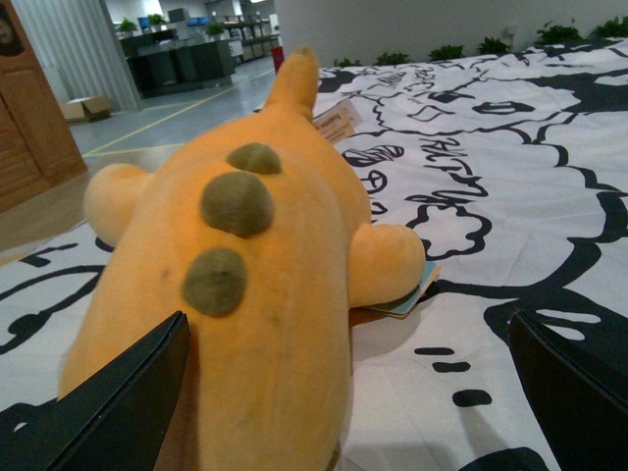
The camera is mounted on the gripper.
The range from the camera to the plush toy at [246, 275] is 113mm.
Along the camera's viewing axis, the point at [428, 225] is 307mm out.
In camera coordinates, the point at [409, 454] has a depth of 155mm.
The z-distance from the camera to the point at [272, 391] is 108mm.
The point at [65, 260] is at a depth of 323mm.
